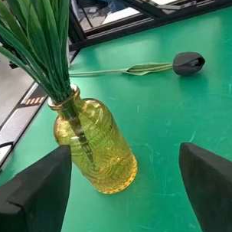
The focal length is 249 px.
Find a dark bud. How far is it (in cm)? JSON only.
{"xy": [188, 63], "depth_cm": 36.0}
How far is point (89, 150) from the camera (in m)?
0.238
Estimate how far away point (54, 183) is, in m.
0.080
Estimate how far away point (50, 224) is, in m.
0.076
